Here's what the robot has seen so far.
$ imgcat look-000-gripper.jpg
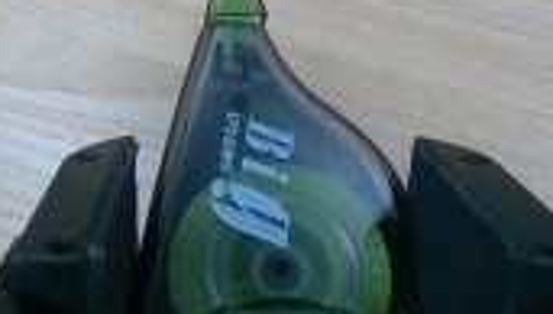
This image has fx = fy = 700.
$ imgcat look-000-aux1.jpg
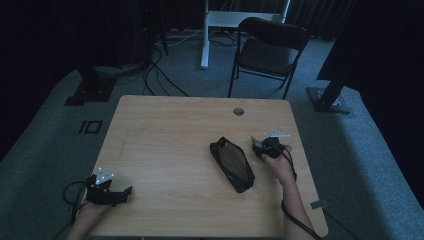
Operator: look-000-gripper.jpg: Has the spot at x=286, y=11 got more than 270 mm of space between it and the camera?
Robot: no
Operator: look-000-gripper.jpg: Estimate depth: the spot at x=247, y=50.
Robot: about 98 mm
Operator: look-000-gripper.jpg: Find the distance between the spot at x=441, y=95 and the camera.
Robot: about 148 mm
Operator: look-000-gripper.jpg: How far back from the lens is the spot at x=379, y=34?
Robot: about 156 mm
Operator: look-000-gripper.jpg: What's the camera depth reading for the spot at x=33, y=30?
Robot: about 152 mm
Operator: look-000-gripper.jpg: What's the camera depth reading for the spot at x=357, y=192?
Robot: about 87 mm
